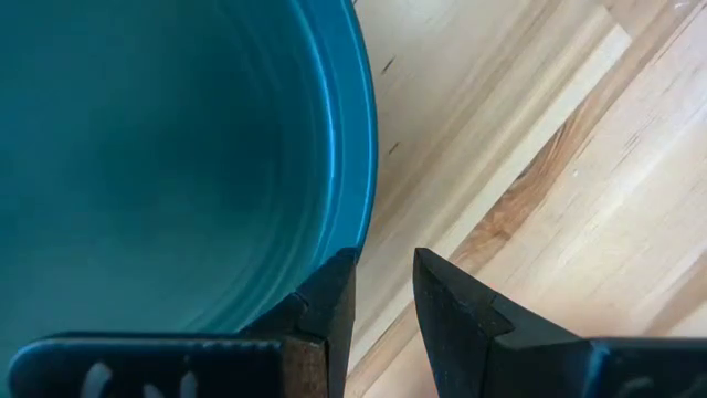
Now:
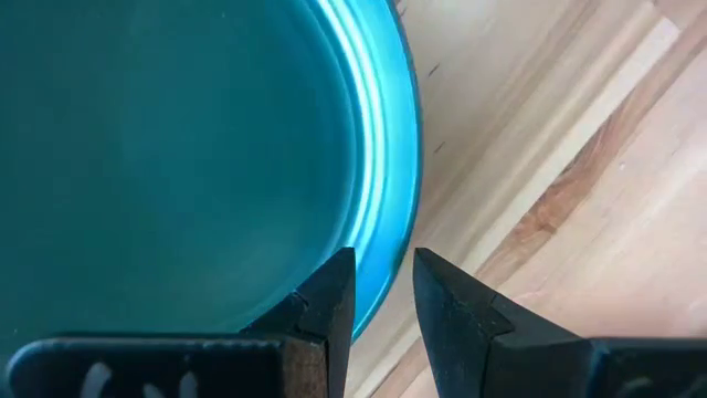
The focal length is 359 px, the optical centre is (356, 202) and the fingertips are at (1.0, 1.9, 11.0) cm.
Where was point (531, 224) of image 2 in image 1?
[487, 231]
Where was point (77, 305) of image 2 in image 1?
out of view
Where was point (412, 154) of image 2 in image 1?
[367, 150]
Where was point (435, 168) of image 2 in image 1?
[390, 169]
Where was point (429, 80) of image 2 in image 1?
[383, 76]
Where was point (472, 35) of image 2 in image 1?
[428, 31]
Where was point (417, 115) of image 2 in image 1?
[371, 111]
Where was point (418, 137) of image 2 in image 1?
[373, 133]
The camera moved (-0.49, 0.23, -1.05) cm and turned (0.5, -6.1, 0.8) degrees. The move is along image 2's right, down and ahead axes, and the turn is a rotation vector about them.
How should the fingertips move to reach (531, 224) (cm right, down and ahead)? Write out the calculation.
Same point in image 1: (487, 231)
Lens distortion: small
Corrected for the turn = (487, 231) rotated by (-0.5, 6.1, -0.8) degrees = (533, 233)
Disparity in y = 233 - 224 = 9 px, too small to triangulate
Estimated depth ≈ 14.4 cm
Right of the camera = (x - centre x) · depth / focal length = (531 - 356) · 14.4 / 359 = 7.0 cm
Down from the camera = (y - centre y) · depth / focal length = (224 - 202) · 14.4 / 359 = 0.9 cm
From the fingertips = (right, down, depth) - fingertips = (7.0, 0.9, 14.4) - (1.0, 1.9, 11.0) = (6.0, -1.0, 3.4) cm
Between the fingers? no
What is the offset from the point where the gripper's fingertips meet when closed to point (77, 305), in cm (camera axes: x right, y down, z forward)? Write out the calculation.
Same point in image 1: out of view, so can't triangulate
Estimated depth ≈ 14.4 cm
Right of the camera = (x - centre x) · depth / focal length = (77 - 356) · 14.4 / 359 = -11.2 cm
Down from the camera = (y - centre y) · depth / focal length = (305 - 202) · 14.4 / 359 = 4.1 cm
From the fingertips = (right, down, depth) - fingertips = (-11.2, 4.1, 14.4) - (1.0, 1.9, 11.0) = (-12.2, 2.2, 3.4) cm
Between the fingers? no
